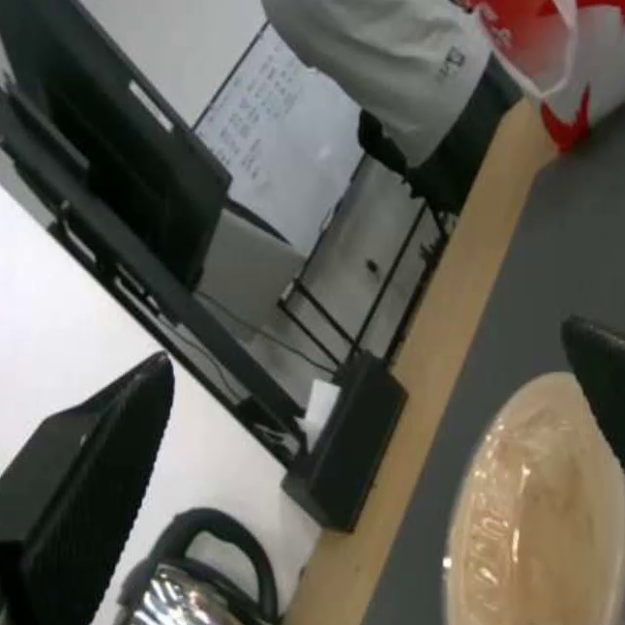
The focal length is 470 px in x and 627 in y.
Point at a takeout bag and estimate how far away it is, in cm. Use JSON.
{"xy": [585, 29], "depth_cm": 57.9}
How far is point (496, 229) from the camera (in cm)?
82.6
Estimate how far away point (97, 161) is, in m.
0.91
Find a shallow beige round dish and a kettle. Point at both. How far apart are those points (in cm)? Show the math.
Shallow beige round dish: pixel (540, 556), depth ≈ 35.3 cm
Kettle: pixel (179, 603), depth ≈ 58.2 cm
Difference in the image plane ≈ 37.1 cm
Depth difference = 58.2 - 35.3 = 22.9 cm
Distance = √(difference in the image plane² + depth difference²) = √(37.1² + 22.9²) = 43.6 cm
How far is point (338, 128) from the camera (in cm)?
301.7
